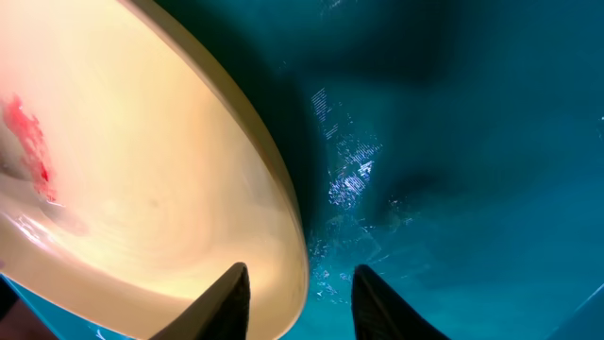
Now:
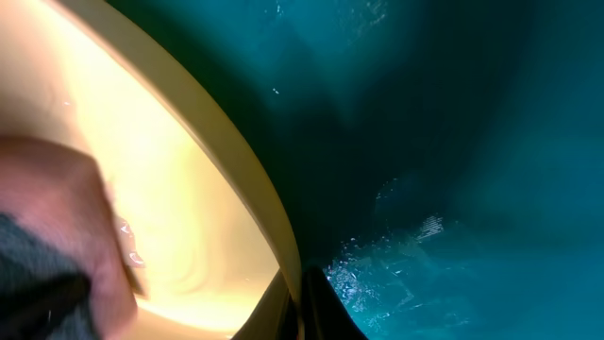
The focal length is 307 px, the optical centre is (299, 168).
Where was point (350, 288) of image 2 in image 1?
[326, 245]
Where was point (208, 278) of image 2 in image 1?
[197, 247]
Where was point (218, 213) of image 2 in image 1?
[205, 182]
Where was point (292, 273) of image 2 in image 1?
on the gripper
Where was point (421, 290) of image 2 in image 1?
[387, 241]
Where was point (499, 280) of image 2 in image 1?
[450, 226]
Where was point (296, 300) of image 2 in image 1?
on the gripper
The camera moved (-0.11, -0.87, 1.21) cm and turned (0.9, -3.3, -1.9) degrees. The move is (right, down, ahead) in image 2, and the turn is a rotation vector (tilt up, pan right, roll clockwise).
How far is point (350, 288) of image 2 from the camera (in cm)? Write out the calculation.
Same point in image 1: (326, 245)
Lens distortion: small
Corrected for the turn = (326, 245) rotated by (-0.9, 3.3, 1.9) degrees = (341, 252)
Disparity in y = 252 - 288 = -36 px
Pixels from centre = 252 - 168 = 84 px
Depth = (focal length * move down - pixels from centre * move ahead) / disparity = (307 * (-0.87) - 84 * 1.21) / (-36) = (-267.09 - 101.64) / (-36) = -368.73 / (-36) = 10.2 cm
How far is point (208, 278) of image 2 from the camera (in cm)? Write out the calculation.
Same point in image 1: (197, 247)
Lens distortion: small
Corrected for the turn = (197, 247) rotated by (-0.9, 3.3, 1.9) degrees = (213, 248)
Disparity in y = 248 - 278 = -30 px
Pixels from centre = 248 - 168 = 80 px
Depth = (focal length * move down - pixels from centre * move ahead) / disparity = (307 * (-0.87) - 80 * 1.21) / (-30) = (-267.09 - 96.8) / (-30) = -363.89 / (-30) = 12.1 cm
